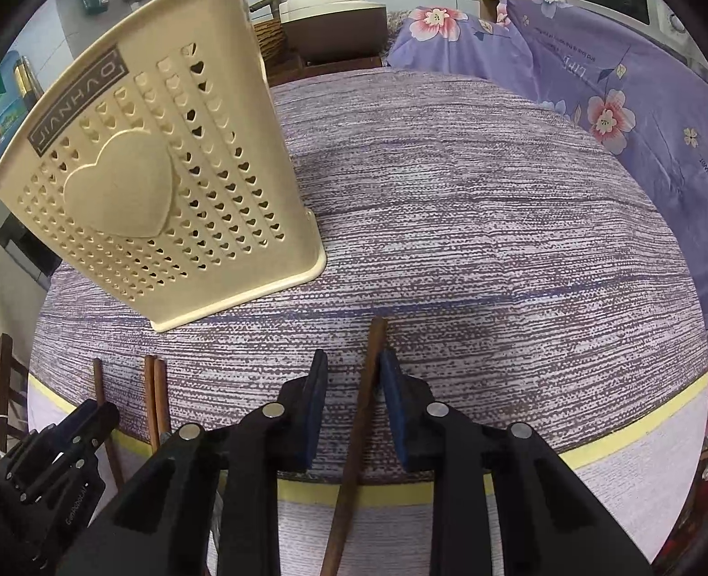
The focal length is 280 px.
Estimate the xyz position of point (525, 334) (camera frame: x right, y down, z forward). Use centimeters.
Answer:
(8.8, 2.4, 12.3)

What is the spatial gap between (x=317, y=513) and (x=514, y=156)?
28.5 cm

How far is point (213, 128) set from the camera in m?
0.075

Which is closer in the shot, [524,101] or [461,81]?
[524,101]

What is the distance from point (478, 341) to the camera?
5.00 inches

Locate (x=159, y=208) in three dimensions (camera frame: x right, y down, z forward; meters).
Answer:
(-0.079, -0.032, 0.091)

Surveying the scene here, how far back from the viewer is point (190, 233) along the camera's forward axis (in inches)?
4.31

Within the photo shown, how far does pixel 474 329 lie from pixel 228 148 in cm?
13.5

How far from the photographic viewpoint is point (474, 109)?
0.248 m

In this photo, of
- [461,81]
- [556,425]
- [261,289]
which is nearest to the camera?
[556,425]

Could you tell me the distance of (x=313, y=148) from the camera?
23.9cm

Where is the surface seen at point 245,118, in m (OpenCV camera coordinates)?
(-0.037, -0.057, 0.077)

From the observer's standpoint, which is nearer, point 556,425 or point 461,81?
point 556,425

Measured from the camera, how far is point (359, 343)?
0.137 metres

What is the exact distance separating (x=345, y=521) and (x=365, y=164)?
0.237 m

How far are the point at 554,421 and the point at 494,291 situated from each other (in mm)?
77

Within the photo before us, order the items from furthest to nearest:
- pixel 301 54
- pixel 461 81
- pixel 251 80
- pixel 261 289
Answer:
pixel 301 54, pixel 461 81, pixel 261 289, pixel 251 80

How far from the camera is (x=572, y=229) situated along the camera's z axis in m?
0.149

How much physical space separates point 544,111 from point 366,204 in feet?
0.929

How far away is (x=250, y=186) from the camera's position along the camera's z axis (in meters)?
0.101

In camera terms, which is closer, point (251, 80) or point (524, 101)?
point (251, 80)

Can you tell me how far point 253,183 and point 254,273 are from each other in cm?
5.8

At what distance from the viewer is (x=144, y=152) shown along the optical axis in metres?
0.069
